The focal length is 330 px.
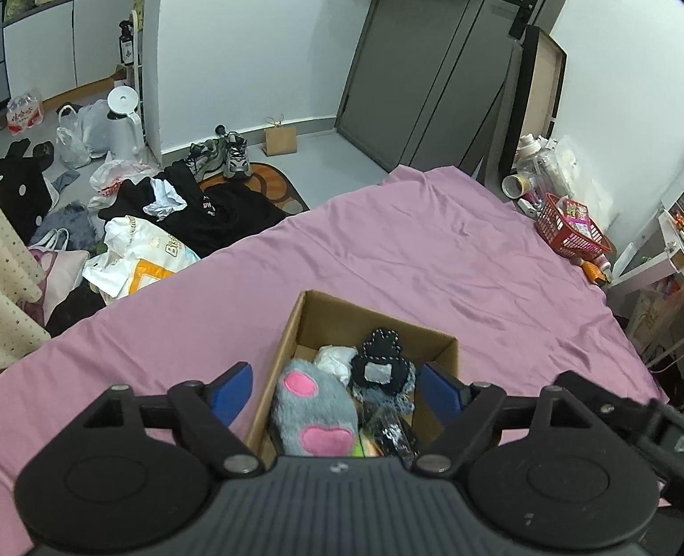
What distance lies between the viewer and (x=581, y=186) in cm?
75.3

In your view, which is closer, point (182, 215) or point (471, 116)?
point (182, 215)

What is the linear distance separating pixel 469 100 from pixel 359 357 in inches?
44.92

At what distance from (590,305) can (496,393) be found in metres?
0.603

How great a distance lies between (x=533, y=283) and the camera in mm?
500

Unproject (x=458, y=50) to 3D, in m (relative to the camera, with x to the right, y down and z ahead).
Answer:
(0.435, -0.853, 0.961)

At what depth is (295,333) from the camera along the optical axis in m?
0.302

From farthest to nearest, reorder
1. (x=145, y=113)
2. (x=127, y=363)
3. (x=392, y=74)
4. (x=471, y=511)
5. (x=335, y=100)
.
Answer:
(x=335, y=100)
(x=392, y=74)
(x=145, y=113)
(x=127, y=363)
(x=471, y=511)

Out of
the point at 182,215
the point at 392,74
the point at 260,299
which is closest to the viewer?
the point at 260,299

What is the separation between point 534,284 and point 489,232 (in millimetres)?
122

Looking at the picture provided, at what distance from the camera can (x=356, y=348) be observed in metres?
0.328

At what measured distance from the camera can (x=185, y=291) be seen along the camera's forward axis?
0.350 meters

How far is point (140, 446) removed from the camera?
2.17 inches

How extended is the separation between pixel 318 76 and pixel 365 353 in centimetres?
139.6

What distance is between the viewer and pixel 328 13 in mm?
1029

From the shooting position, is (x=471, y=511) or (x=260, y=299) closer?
(x=471, y=511)

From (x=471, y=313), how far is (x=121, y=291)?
2.017 feet

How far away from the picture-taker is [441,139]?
1208mm

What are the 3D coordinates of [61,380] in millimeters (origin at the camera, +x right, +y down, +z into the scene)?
(-292, 104, 237)

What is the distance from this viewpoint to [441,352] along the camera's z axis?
1.004 ft

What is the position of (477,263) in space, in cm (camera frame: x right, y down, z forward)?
(21.3, -2.4, 48.9)

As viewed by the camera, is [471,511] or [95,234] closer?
[471,511]

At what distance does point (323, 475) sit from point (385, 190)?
526 millimetres
